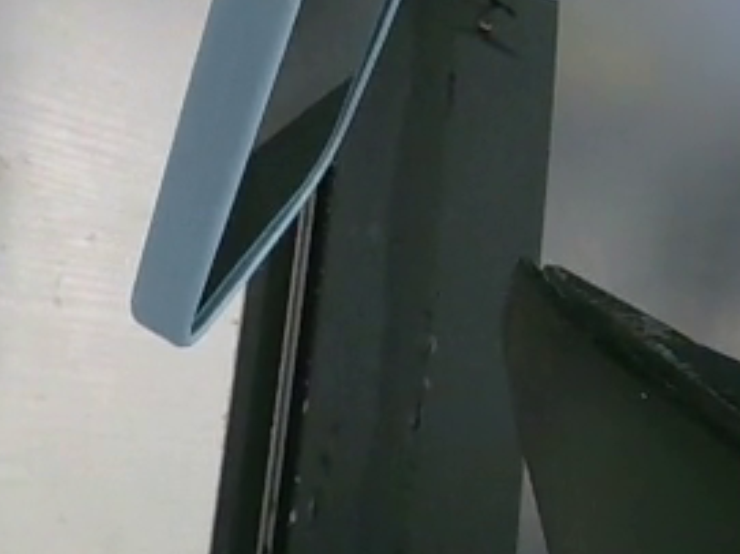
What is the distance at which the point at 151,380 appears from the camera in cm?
40.8

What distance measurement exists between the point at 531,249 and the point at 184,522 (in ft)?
0.73

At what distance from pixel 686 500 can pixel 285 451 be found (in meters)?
0.36

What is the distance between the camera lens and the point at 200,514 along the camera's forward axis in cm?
41.9

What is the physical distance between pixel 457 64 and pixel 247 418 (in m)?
0.20

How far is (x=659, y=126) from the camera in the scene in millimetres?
611

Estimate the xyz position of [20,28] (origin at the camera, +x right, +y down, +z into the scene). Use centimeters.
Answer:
(-13.0, -9.2, 37.9)

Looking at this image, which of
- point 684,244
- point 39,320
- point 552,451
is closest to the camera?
point 552,451

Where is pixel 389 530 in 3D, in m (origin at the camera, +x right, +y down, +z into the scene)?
(0.006, 0.107, 0.476)

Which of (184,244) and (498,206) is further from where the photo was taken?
(498,206)

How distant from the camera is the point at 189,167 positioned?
16.3 centimetres

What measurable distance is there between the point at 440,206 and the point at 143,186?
0.15 metres

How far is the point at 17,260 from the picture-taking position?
14.79 inches

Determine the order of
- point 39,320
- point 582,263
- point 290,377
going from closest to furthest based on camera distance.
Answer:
point 39,320 → point 290,377 → point 582,263

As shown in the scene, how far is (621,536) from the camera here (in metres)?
0.12

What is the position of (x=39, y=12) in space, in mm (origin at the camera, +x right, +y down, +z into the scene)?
(-124, -99, 384)

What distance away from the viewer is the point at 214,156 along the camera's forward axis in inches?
6.31

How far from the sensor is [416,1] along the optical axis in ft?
1.65

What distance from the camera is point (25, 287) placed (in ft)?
1.24

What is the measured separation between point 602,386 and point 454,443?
1.271 feet

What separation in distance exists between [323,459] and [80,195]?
0.499 ft

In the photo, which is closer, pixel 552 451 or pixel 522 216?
pixel 552 451

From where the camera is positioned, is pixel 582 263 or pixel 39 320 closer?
pixel 39 320
